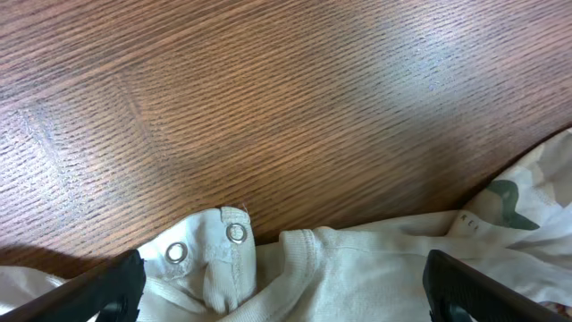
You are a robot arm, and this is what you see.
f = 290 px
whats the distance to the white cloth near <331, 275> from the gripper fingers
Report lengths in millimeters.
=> ~45 millimeters
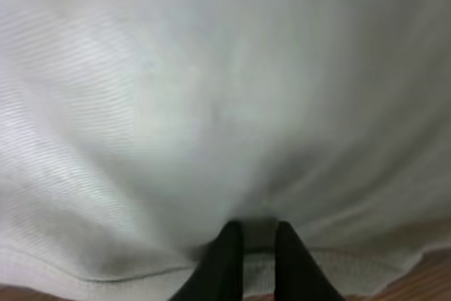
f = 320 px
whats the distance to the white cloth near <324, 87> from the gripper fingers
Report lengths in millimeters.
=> ~48 millimeters
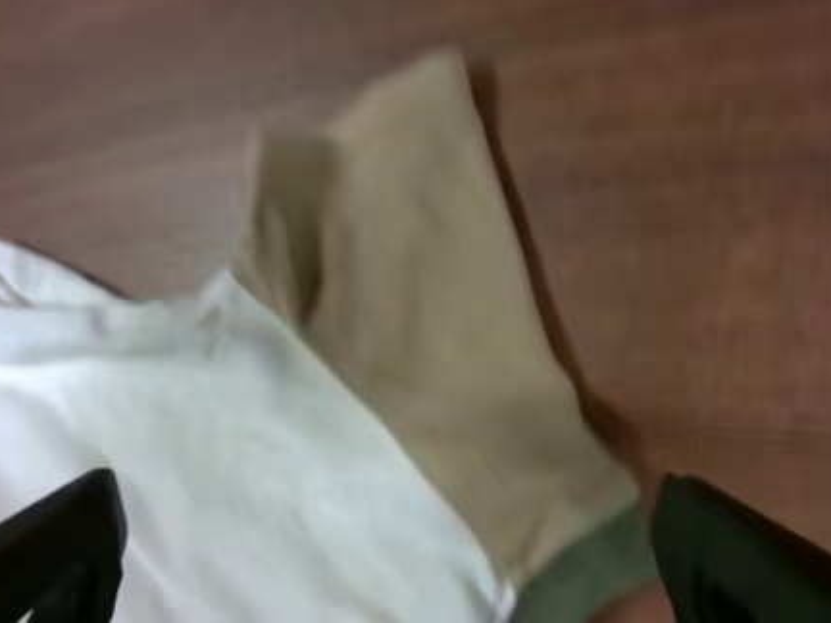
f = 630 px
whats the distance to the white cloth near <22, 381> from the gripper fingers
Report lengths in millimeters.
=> ~226 millimeters
